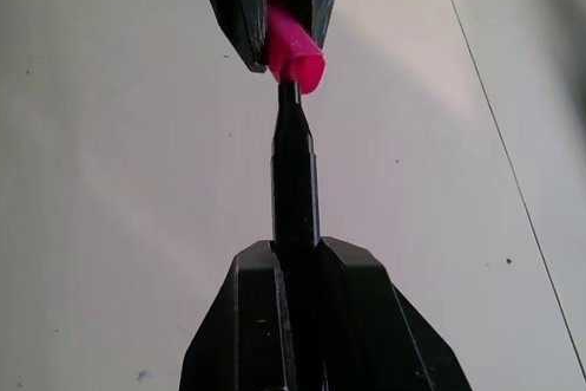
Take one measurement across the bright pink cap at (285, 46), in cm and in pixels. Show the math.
Physical size ≈ 1.0 cm
Edges: (269, 61), (304, 31)
Size in the image = sqrt((304 - 269)^2 + (61 - 31)^2) = 46 px
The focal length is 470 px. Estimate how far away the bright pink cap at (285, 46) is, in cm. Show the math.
Distance = focal length * physical size / size in the image = 470 * 1.0 / 46 = 10.2 cm
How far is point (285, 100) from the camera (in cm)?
10.2
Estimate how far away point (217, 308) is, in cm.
7.3
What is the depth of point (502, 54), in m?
0.324
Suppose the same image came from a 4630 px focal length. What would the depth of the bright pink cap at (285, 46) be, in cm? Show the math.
Distance = focal length * physical size / size in the image = 4630 * 1.0 / 46 = 100.7 cm
